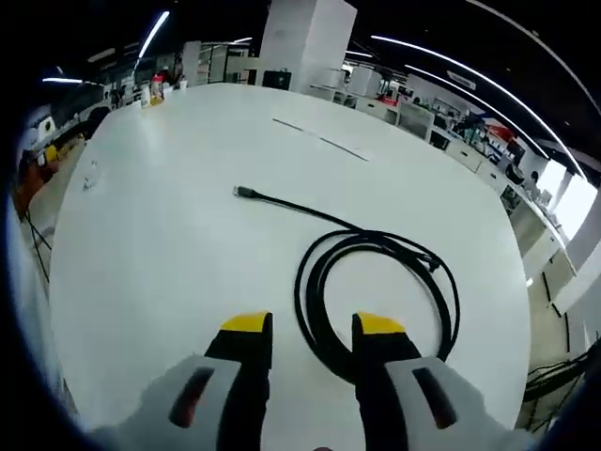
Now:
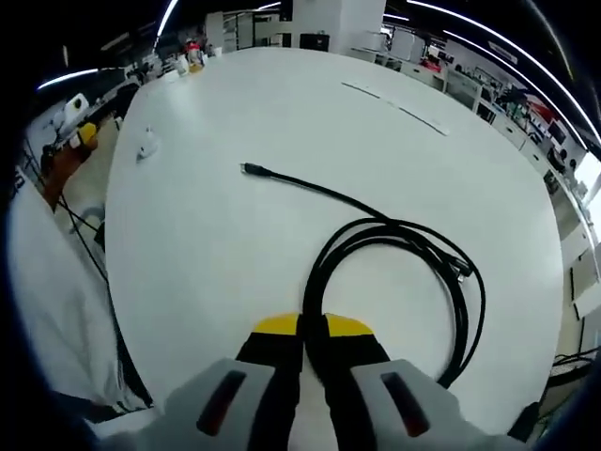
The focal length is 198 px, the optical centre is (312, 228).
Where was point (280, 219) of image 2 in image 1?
[172, 251]
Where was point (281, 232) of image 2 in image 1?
[170, 263]
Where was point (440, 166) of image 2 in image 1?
[362, 197]
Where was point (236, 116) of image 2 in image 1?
[172, 153]
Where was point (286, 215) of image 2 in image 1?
[178, 248]
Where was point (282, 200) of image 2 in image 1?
[179, 234]
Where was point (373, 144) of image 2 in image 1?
[286, 179]
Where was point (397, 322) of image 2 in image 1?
hidden
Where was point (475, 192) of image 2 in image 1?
[405, 220]
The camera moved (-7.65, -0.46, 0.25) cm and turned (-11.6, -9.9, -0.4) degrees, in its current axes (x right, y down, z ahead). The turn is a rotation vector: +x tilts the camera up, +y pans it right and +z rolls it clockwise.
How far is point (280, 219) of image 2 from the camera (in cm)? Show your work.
Match in image 1: (172, 251)
Lens distortion: too large to triangulate
Depth ≈ 17.4 cm
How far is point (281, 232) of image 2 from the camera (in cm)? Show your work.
Match in image 1: (170, 263)
Lens distortion: too large to triangulate
Depth ≈ 16.7 cm
